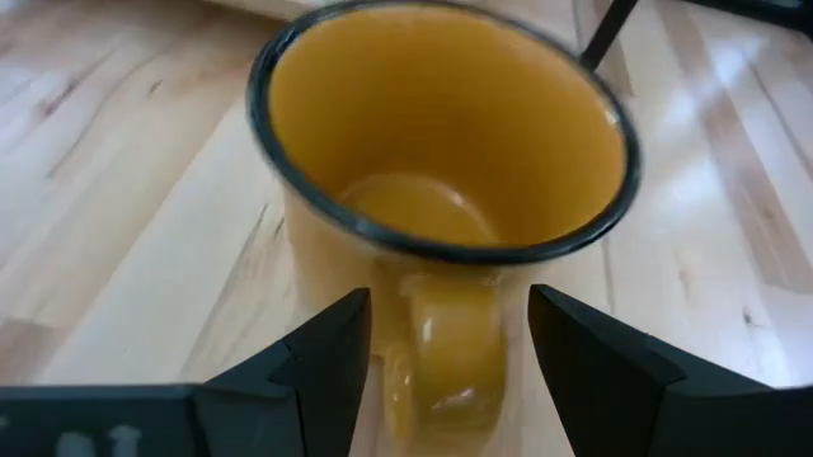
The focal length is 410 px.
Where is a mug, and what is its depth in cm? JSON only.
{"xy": [445, 132], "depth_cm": 17.5}
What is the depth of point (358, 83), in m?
0.150
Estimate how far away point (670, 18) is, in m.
0.418
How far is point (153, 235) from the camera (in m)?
0.179
